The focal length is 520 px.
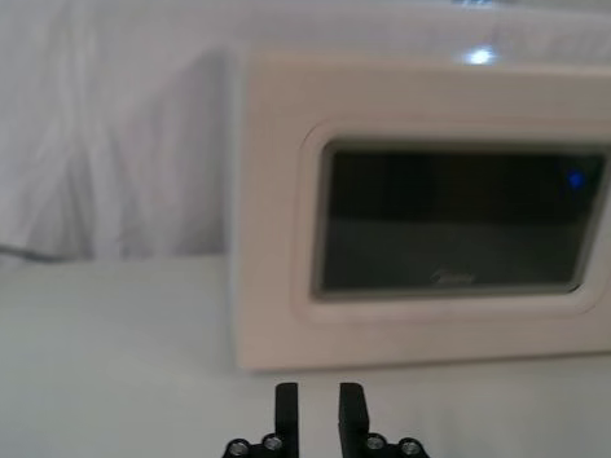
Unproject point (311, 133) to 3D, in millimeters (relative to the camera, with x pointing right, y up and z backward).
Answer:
(4, 60, -326)

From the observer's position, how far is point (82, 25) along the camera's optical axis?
1.821ft

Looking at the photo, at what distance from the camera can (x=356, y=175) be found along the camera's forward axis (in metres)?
0.348

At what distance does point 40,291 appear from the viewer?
0.518m

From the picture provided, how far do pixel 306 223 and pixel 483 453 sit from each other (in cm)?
19.4

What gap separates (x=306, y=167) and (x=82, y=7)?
386 millimetres

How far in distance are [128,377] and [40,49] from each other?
0.383m

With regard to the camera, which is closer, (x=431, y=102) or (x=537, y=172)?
(x=431, y=102)

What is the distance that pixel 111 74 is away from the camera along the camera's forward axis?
58.0cm

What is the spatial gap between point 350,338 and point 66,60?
17.36 inches

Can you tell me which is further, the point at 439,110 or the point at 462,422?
the point at 462,422

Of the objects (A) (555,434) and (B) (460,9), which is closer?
(A) (555,434)

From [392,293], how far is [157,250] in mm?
380

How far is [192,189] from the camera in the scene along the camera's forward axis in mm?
650

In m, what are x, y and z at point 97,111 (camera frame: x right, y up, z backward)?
(-0.243, 0.137, -0.591)

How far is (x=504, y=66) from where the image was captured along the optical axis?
13.35 inches

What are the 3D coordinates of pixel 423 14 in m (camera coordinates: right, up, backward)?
(0.150, 0.272, -0.650)

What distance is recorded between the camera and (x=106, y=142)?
1.986 ft

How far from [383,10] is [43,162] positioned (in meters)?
0.453

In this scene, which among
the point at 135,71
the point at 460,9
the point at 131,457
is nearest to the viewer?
the point at 131,457

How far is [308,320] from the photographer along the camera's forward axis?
1.258 ft

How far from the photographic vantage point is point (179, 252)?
67.6cm

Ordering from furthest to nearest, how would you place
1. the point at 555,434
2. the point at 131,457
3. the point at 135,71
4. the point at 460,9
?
1. the point at 460,9
2. the point at 135,71
3. the point at 555,434
4. the point at 131,457
